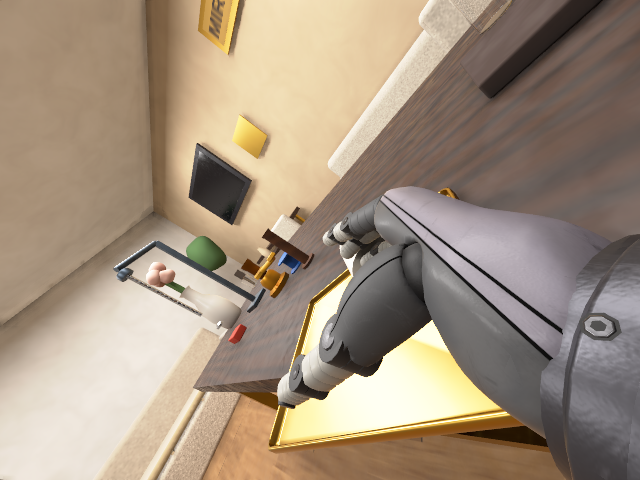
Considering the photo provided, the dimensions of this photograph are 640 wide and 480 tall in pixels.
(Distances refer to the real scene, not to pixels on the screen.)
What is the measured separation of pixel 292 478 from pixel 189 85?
3864mm

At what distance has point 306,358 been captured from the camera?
10.9cm

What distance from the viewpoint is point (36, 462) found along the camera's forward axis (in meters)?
2.782

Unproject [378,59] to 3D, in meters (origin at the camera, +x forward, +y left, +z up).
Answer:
(2.054, -0.534, 1.647)

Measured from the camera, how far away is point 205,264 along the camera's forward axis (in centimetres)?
392.1

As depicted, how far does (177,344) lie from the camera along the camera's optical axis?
4.041 meters

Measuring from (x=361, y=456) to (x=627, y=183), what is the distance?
1364mm

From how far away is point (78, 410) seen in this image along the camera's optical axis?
123.41 inches

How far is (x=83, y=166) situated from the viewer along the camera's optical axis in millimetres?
2791

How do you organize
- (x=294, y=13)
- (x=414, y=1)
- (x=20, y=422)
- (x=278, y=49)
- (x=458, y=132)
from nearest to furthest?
(x=458, y=132), (x=414, y=1), (x=294, y=13), (x=278, y=49), (x=20, y=422)

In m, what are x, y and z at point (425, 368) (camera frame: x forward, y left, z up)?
(0.163, -0.077, -0.093)

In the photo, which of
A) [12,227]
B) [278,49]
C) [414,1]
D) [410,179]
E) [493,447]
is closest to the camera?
[410,179]

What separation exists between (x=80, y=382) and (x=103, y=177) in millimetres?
2979

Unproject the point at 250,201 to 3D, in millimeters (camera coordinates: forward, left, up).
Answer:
(3827, 1182, 655)

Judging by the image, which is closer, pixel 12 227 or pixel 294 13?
pixel 294 13

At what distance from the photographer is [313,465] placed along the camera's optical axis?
48.89 inches

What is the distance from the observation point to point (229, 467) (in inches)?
82.27

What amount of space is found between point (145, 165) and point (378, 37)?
3.953 metres

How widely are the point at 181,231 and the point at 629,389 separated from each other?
5.923 m

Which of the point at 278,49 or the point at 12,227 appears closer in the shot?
the point at 278,49

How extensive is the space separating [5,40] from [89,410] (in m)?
4.273

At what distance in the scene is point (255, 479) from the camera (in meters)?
1.629

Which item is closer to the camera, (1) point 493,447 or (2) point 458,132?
(2) point 458,132
